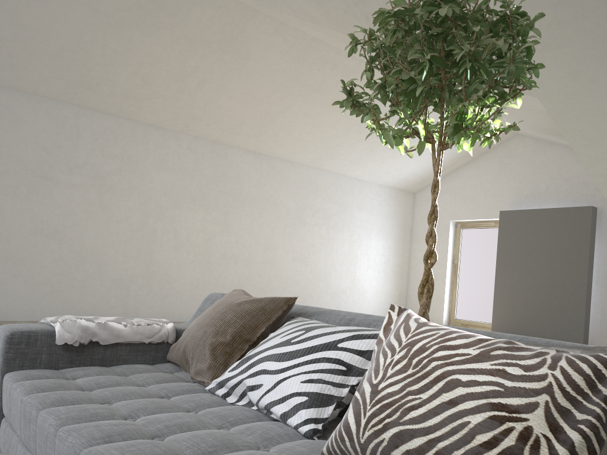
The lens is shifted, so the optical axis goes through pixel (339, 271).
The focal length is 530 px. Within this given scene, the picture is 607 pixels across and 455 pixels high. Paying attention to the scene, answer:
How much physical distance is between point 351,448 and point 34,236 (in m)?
6.69

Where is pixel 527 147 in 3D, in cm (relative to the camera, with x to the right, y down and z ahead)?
(334, -220, 938)

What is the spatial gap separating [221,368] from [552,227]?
7.96 m

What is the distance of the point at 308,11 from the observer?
5295mm

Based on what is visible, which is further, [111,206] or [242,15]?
[111,206]

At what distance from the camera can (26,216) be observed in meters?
6.42

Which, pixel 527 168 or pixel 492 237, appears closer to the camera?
pixel 527 168

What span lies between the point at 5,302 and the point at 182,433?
626 centimetres

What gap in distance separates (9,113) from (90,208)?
4.60 ft

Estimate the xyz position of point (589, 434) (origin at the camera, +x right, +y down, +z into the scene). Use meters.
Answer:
(0.38, 0.25, 0.80)

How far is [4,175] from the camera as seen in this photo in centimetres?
625

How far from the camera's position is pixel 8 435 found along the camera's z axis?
1.62 meters

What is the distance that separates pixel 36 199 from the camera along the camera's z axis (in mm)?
6486

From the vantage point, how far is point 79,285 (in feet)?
22.5

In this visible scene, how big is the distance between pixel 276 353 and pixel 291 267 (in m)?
7.69

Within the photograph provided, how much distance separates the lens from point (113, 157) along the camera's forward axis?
7.08 metres

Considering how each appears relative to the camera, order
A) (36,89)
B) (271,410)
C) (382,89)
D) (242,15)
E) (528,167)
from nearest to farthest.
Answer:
1. (271,410)
2. (382,89)
3. (242,15)
4. (36,89)
5. (528,167)

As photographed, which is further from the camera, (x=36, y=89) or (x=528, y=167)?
(x=528, y=167)

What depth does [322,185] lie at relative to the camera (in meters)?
9.54

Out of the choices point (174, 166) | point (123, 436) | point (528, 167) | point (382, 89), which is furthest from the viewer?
point (528, 167)

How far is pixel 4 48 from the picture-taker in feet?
18.6

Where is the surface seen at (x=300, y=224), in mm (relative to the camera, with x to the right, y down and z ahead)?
(-686, -813, 9236)

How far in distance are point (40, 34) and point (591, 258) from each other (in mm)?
7904
